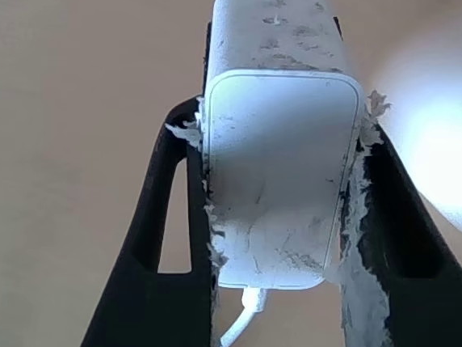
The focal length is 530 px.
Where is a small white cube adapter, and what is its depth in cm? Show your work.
Pixel: (284, 98)
Opposite edges: (203, 135), (355, 141)
Apparent span = sqrt((355 - 203)^2 + (141 - 135)^2) = 152 px
Real span ≈ 2.9 cm
Distance from the camera = focal length * real span / apparent span = 530 * 2.9 / 152 = 10.1 cm
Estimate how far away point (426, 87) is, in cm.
24.4
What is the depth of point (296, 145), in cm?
9.9
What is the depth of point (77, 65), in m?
0.238
